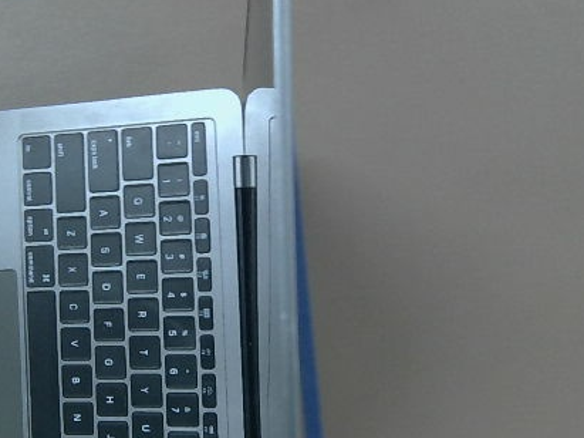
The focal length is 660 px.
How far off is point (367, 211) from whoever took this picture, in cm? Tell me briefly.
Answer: The z-distance from the camera to point (367, 211) is 38.8 cm.
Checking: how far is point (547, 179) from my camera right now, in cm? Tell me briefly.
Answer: Point (547, 179) lies at roughly 39.8 cm from the camera.
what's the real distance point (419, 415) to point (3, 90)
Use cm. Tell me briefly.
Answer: In the real scene, point (419, 415) and point (3, 90) are separated by 30.5 cm, point to point.
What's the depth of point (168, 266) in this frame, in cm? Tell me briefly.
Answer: Point (168, 266) lies at roughly 35.6 cm from the camera.
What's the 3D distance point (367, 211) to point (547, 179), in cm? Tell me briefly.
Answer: The Euclidean distance from point (367, 211) to point (547, 179) measures 10.6 cm.
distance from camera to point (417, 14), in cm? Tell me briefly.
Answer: From the viewpoint of this photo, point (417, 14) is 39.9 cm away.
